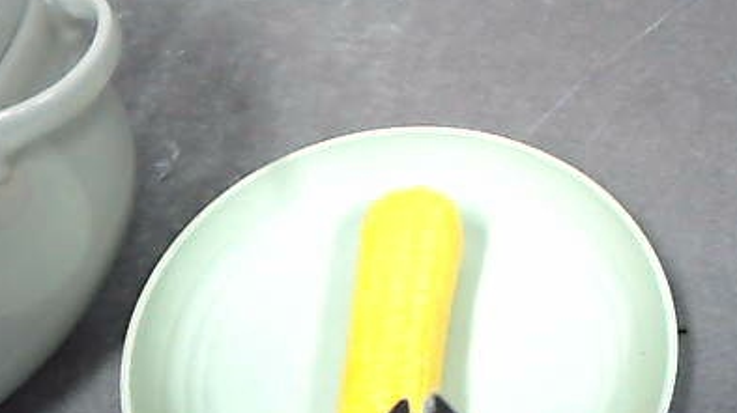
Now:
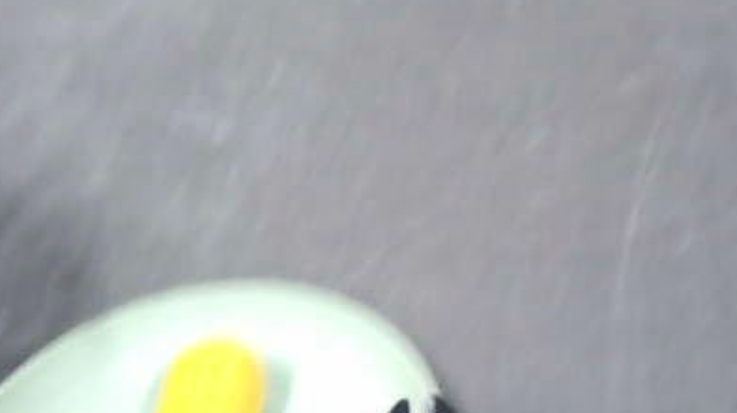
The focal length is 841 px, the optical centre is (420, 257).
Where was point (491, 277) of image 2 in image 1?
[708, 123]
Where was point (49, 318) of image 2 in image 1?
[221, 147]
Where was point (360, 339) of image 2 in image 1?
[567, 193]
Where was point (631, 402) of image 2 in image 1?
out of view
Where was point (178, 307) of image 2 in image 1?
[363, 146]
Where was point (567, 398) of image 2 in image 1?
out of view
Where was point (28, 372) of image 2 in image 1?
[213, 212]
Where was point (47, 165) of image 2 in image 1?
out of view
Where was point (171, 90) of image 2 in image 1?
out of view
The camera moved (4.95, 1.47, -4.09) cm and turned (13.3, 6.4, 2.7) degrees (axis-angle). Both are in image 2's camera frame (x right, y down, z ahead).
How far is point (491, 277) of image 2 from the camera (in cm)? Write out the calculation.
Match in image 1: (708, 123)
Lens distortion: small
Corrected for the turn = (708, 123) rotated by (-13.3, -6.4, -2.7) degrees = (602, 310)
Parallax in x = 602 - 491 = 111 px
Pixels from centre = 602 - 420 = 182 px
Depth = (focal length × move right - pixels from centre × move ahead) / parallax = (841 × 4.95 - 182 × (-4.09)) / 111 = (4162.95 - (-744.38)) / 111 = 4907.33 / 111 = 44.2 cm
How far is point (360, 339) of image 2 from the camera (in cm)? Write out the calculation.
Match in image 1: (567, 193)
Lens distortion: small
Corrected for the turn = (567, 193) rotated by (-13.3, -6.4, -2.7) degrees = (474, 384)
Parallax in x = 474 - 360 = 114 px
Pixels from centre = 474 - 420 = 54 px
Depth = (focal length × move right - pixels from centre × move ahead) / parallax = (841 × 4.95 - 54 × (-4.09)) / 114 = (4162.95 - (-220.86)) / 114 = 4383.81 / 114 = 38.5 cm
